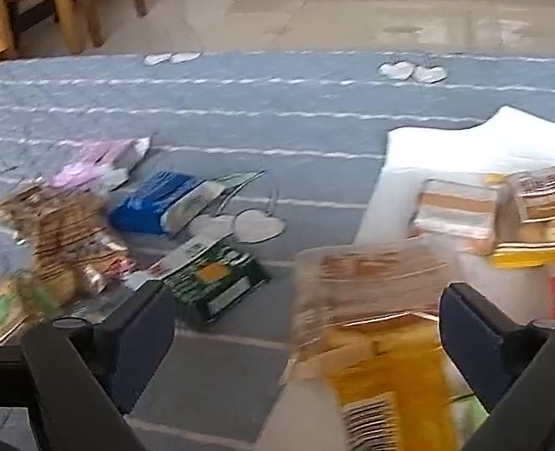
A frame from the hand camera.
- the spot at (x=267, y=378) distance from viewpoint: 297 millimetres
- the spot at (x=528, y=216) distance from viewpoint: 330 millimetres
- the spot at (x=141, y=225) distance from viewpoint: 387 millimetres
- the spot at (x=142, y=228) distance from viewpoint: 388 millimetres
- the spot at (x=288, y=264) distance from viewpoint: 363 millimetres
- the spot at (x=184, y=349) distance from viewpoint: 317 millimetres
